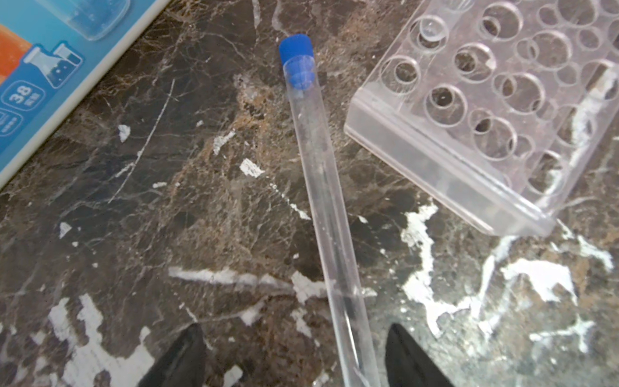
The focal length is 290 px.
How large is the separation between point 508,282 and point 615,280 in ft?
0.136

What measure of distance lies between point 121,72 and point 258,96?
0.246 feet

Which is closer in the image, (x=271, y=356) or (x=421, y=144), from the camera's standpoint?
(x=421, y=144)

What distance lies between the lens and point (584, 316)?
0.425ft

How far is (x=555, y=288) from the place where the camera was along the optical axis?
5.15 inches

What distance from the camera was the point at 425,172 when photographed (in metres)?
0.118

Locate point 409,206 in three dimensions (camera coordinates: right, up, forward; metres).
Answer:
(0.044, -0.005, 0.136)

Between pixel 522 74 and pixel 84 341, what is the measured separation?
0.208 metres

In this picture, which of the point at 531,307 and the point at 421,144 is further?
the point at 531,307

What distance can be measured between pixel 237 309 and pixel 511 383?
115mm

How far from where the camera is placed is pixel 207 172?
0.457 feet

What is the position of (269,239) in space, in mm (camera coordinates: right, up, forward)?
(-19, -19, 136)

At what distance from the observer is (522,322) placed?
0.426 ft

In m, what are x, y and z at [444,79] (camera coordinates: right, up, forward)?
(0.048, 0.039, 0.107)

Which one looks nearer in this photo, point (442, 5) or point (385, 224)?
point (442, 5)

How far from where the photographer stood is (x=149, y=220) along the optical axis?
138 millimetres

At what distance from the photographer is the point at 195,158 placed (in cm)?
14.0

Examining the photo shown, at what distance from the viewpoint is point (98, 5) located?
112 millimetres

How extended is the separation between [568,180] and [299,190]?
0.384 ft

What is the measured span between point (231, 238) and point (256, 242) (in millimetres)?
12

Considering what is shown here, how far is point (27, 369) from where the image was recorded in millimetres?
133
